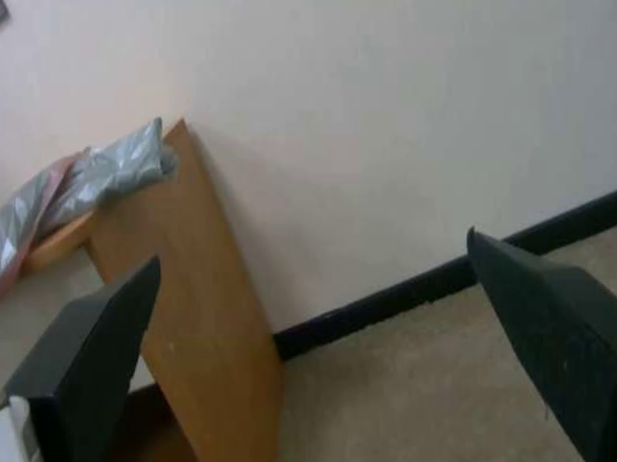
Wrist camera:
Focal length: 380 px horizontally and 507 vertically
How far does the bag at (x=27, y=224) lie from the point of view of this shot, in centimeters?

37.2

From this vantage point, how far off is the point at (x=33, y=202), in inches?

15.0

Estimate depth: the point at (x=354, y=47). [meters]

0.621

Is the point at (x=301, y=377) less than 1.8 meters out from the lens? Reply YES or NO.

YES

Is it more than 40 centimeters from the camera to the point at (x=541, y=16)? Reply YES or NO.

YES

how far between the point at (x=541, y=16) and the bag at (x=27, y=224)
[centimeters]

73.1

